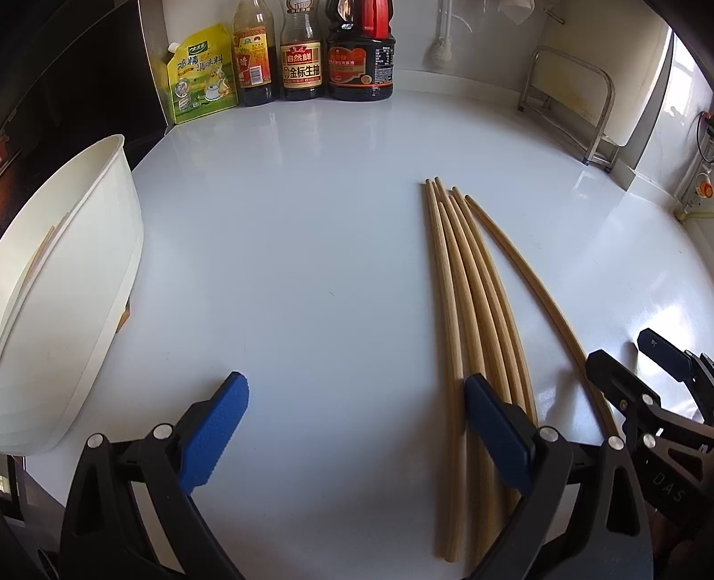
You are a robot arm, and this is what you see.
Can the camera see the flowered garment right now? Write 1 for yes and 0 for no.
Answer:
0
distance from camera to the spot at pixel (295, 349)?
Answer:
Roughly 0.126 m.
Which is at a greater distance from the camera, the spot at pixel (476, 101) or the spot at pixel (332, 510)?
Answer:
The spot at pixel (476, 101).
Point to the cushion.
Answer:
Not in the image.
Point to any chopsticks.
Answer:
(473, 303)
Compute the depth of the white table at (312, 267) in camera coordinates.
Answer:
Roughly 0.154 m.
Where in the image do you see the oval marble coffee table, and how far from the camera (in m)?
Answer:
Not in view.
